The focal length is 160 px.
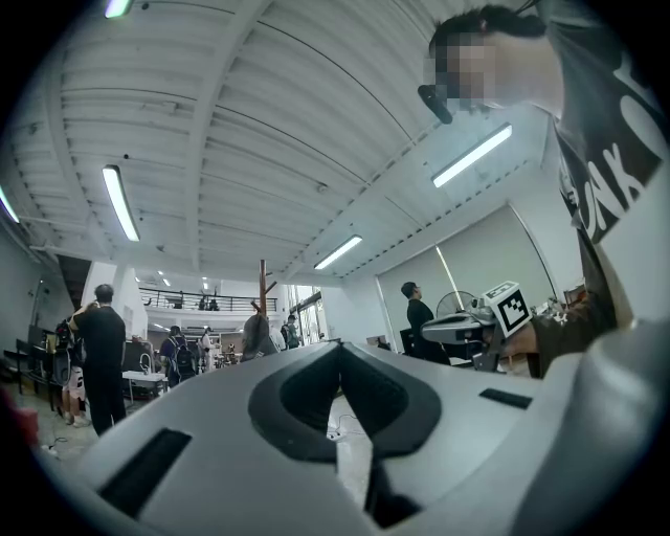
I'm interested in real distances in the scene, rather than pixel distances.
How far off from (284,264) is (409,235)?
2912mm

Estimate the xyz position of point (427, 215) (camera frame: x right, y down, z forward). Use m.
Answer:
(1.780, -1.011, 2.758)

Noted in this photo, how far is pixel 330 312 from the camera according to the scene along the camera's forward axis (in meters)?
5.001

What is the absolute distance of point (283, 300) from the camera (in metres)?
4.776

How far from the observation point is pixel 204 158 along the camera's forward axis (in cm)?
110.3

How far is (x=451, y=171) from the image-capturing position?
1417 millimetres

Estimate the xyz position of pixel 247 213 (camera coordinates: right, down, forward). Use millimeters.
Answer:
(-1206, -731, 1922)

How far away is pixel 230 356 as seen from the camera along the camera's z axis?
3.897 metres

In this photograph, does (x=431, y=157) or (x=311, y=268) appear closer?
(x=431, y=157)

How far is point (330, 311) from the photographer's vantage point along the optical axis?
196.98 inches

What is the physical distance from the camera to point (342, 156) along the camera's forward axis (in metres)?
1.498

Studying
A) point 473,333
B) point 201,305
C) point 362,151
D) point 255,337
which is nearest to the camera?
point 473,333

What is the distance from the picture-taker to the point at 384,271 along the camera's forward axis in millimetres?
3968

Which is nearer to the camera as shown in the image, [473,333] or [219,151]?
[473,333]

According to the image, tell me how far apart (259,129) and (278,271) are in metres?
3.016

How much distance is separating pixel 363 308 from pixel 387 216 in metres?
2.556

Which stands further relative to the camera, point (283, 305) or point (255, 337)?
point (283, 305)

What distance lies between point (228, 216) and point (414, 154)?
2.507 metres

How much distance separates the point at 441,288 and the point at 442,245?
0.947m

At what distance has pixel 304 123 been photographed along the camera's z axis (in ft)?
3.638

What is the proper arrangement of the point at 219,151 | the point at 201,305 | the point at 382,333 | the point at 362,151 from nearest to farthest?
the point at 219,151 < the point at 362,151 < the point at 382,333 < the point at 201,305

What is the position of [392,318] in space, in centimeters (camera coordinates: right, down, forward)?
(140.2, 131.5, 375.7)

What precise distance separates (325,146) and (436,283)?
10.891ft
